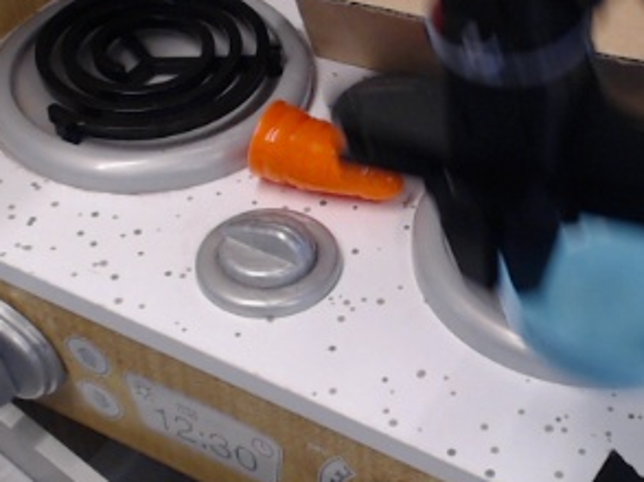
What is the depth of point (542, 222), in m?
0.360
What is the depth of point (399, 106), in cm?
36.2
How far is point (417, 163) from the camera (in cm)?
37.3
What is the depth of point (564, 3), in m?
0.303
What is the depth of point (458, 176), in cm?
36.5
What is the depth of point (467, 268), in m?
0.391
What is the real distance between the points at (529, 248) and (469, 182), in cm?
2.6
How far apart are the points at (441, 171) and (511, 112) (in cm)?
4.1
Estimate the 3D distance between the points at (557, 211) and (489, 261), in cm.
4.4
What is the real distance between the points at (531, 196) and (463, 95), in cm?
4.5
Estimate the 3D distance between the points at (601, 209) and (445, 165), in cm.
4.4
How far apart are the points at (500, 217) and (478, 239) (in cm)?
2.5
